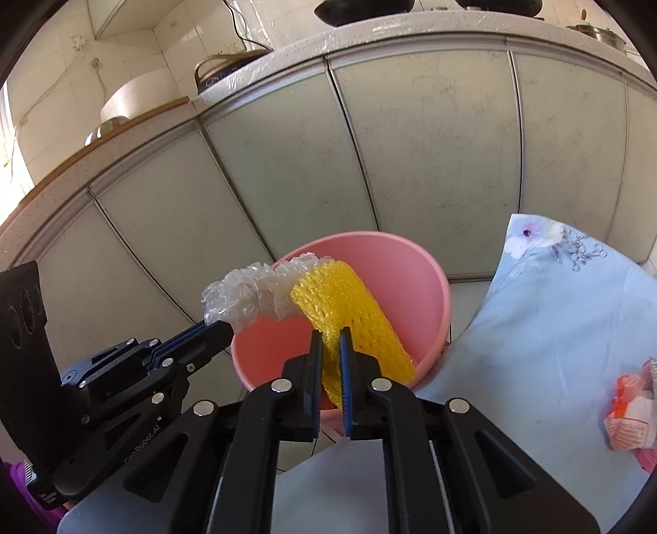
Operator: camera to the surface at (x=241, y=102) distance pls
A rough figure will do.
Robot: roughly 0.49 meters
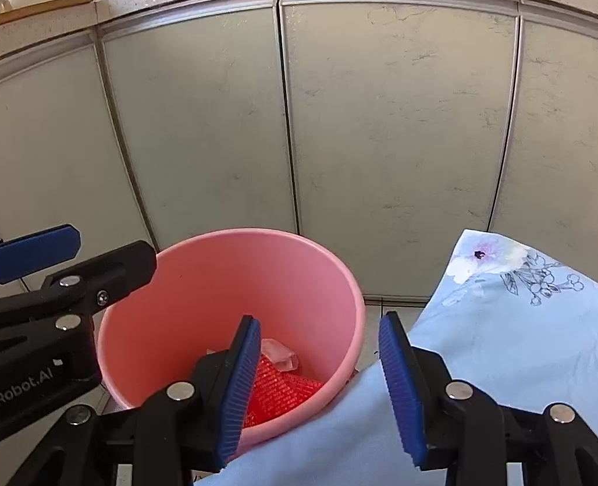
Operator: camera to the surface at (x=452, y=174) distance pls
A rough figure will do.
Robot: roughly 0.60 meters
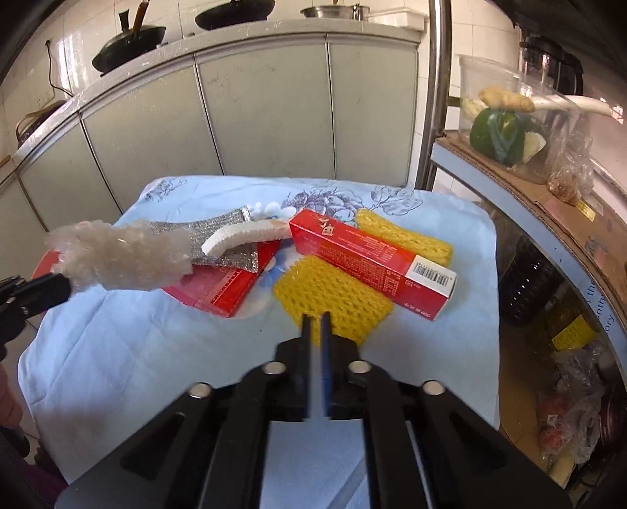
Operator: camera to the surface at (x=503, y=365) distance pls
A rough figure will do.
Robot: roughly 0.42 meters
